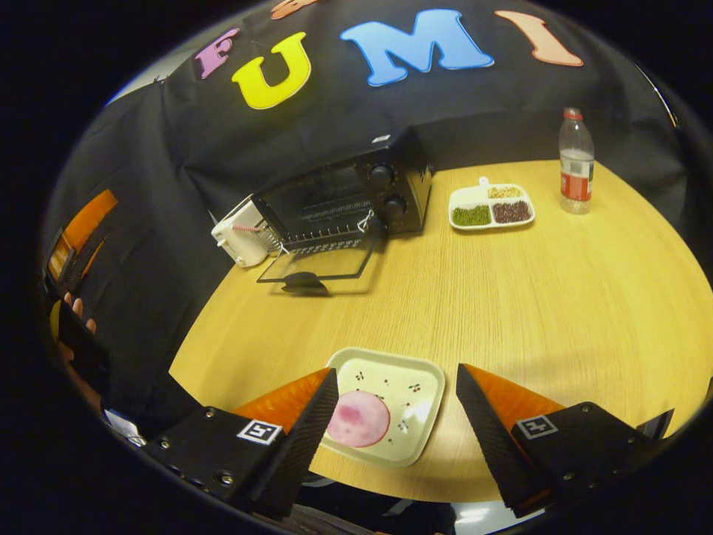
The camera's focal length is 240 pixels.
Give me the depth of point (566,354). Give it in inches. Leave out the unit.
5.9
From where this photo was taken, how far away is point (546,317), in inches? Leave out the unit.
7.5
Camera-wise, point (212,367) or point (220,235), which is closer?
point (212,367)
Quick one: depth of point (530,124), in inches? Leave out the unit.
14.1
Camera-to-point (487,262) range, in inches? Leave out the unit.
11.4
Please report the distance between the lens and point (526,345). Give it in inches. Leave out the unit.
7.2
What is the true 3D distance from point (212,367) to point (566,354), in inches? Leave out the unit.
22.3
